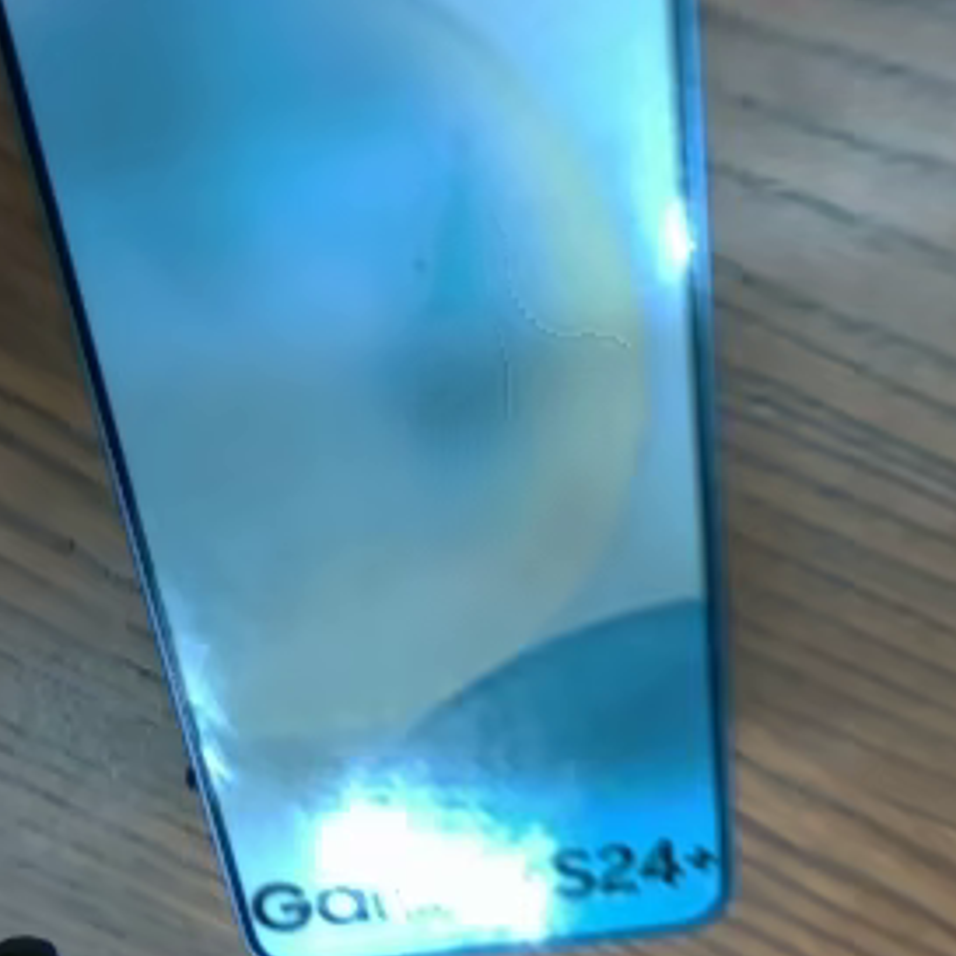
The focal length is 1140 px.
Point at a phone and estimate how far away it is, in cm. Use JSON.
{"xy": [369, 159], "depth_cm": 12.4}
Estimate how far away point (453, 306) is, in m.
0.131
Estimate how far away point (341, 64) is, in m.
0.120
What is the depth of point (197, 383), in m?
0.133
